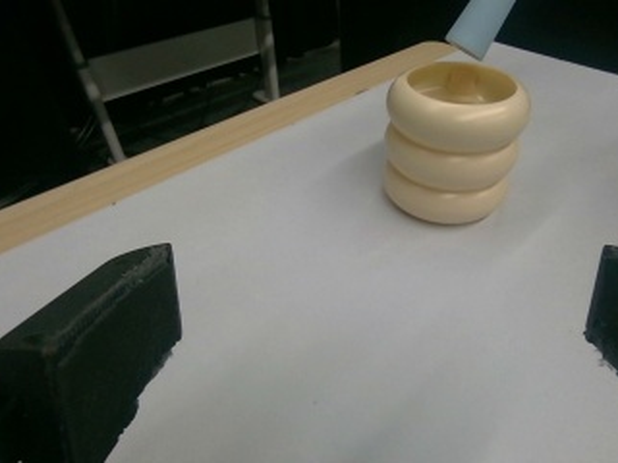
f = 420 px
(1) Please tell me the depth of the cup as seen from the camera. Report lengths in centimetres. Roughly is fine. Answer in JSON.
Solution: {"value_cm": 27}
(2) Let me know the depth of the point at (508, 330). Report lengths in centimetres. Roughly is fine. Answer in JSON.
Solution: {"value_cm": 25}
